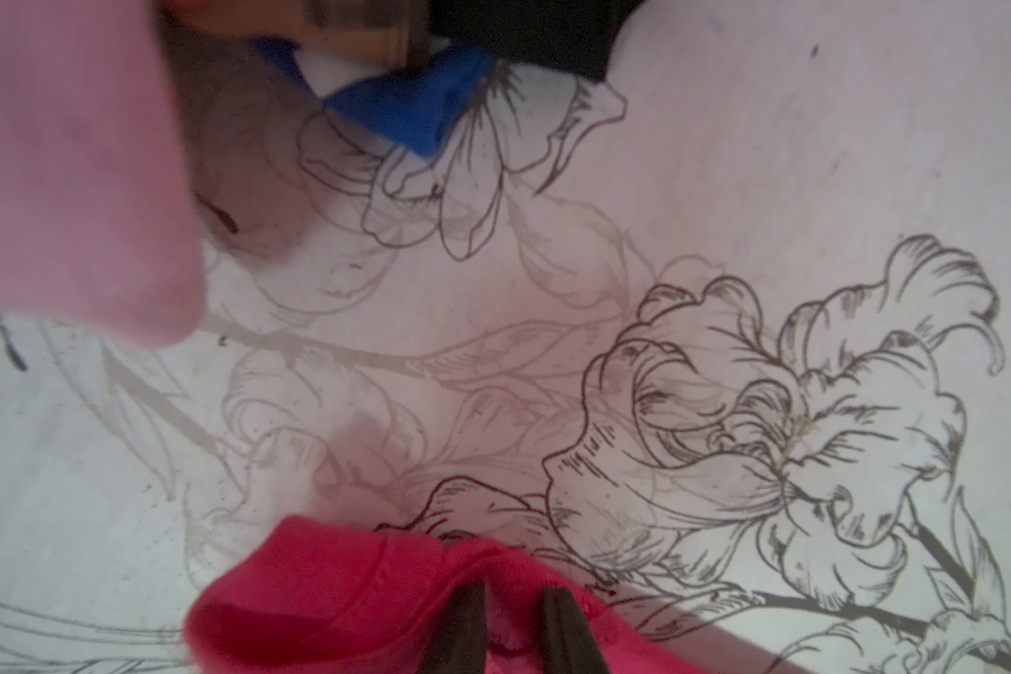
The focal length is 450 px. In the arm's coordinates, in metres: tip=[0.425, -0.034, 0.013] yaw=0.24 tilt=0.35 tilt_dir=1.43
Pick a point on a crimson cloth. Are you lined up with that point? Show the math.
Crimson cloth: pixel (355, 638)
Spot straight below the gripper: (519, 611)
Gap right in the picture: about -0.031 m
Gap up in the picture: about 0.004 m
Picture right, in the arm's axes = (cos(yaw), sin(yaw)) = (cos(0.24), sin(0.24)) = (0.971, 0.238)
Picture up, in the arm's axes = (-sin(yaw), cos(yaw)) = (-0.238, 0.971)
Move = gap right * picture right + gap up * picture up = -0.031 * (0.971, 0.238) + 0.004 * (-0.238, 0.971) = (-0.031, -0.003) m
Target = tip + move = (0.425, -0.034) + (-0.031, -0.003) = (0.394, -0.037) m
Length of the move = sqrt((-0.031)^2 + (-0.003)^2) = 0.031 m
Lined up (within 0.02 m)? 0.031 >= 0.02, so no
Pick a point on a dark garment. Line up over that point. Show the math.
Dark garment: pixel (543, 11)
Spot straight below the gripper: (519, 611)
Gap right in the picture: about 0.002 m
Gap up in the picture: about 0.101 m
Picture right, in the arm's axes = (cos(yaw), sin(yaw)) = (cos(0.24), sin(0.24)) = (0.971, 0.238)
Picture up, in the arm's axes = (-sin(yaw), cos(yaw)) = (-0.238, 0.971)
Move = gap right * picture right + gap up * picture up = 0.002 * (0.971, 0.238) + 0.101 * (-0.238, 0.971) = (-0.022, 0.099) m
Target = tip + move = (0.425, -0.034) + (-0.022, 0.099) = (0.403, 0.065) m
Length of the move = sqrt((-0.022)^2 + 0.099^2) = 0.101 m
Lined up already (within 0.02 m)? 0.101 >= 0.02, so no
